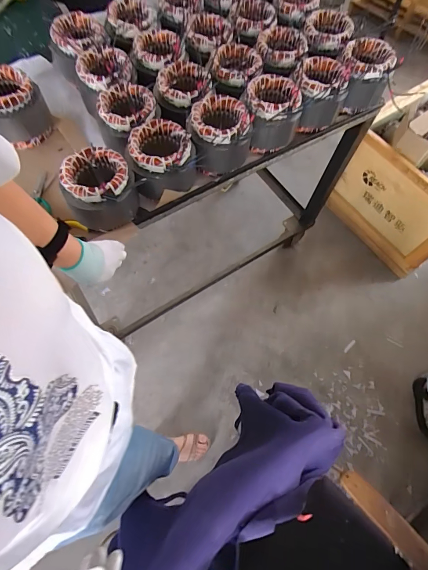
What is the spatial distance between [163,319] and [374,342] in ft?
3.441

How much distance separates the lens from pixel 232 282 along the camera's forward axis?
1617mm

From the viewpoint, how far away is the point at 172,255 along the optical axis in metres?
1.760

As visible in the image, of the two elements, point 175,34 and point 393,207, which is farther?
point 393,207

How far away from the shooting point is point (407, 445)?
138.6 centimetres

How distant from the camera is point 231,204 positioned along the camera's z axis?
1884 mm

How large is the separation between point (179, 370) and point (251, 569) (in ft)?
2.443

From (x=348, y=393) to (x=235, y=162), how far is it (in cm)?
121.0

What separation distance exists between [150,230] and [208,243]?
0.341 metres

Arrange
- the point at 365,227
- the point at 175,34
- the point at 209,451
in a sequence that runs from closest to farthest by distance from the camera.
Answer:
the point at 175,34
the point at 209,451
the point at 365,227

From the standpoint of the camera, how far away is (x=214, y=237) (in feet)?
5.981

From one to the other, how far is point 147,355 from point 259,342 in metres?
0.532

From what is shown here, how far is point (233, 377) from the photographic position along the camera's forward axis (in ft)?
4.865

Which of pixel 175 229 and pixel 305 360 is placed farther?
pixel 175 229

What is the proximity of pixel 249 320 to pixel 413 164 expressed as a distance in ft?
3.222

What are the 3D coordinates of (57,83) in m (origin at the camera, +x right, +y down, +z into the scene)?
(-0.469, -0.604, 0.950)

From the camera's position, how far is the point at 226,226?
1.845 meters

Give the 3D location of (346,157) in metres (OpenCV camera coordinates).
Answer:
(0.485, -0.466, 1.163)

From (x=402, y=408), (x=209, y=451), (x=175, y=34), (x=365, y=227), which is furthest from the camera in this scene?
(x=365, y=227)

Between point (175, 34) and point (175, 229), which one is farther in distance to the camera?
point (175, 229)

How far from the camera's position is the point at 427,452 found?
1.382 m

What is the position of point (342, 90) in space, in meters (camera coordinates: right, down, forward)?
(0.310, -0.467, 0.762)

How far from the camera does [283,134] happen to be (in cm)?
79.9
